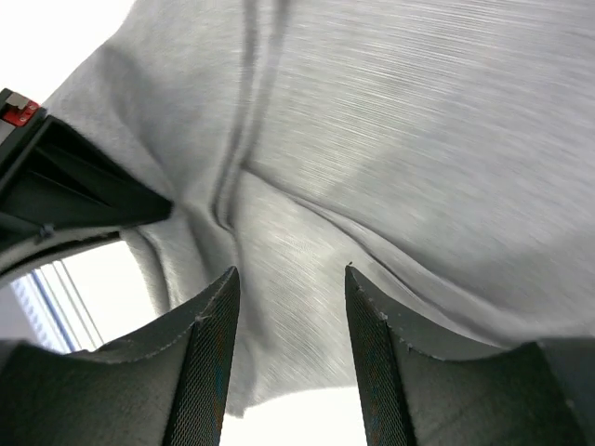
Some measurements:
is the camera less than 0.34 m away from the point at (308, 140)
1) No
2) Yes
2

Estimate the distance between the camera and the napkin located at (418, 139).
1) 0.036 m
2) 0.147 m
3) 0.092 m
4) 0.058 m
2

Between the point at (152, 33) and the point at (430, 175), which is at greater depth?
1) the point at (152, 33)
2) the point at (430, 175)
1

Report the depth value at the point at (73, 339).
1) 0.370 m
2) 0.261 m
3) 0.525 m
1

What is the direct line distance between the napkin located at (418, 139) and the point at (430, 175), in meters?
0.015 m.

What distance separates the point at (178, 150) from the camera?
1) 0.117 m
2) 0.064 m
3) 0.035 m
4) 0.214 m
4

